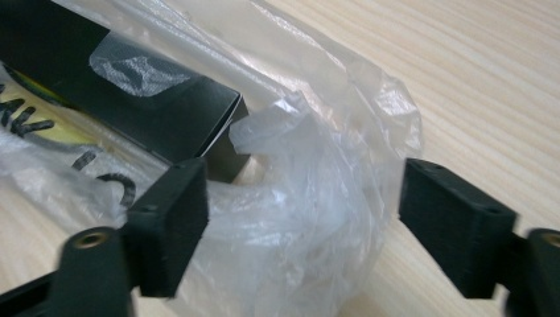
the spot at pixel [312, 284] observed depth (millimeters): 158
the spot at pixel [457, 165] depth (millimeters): 179
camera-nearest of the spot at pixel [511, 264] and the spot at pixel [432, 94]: spot at pixel [511, 264]
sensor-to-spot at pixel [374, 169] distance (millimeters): 178
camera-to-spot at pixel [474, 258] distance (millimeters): 68
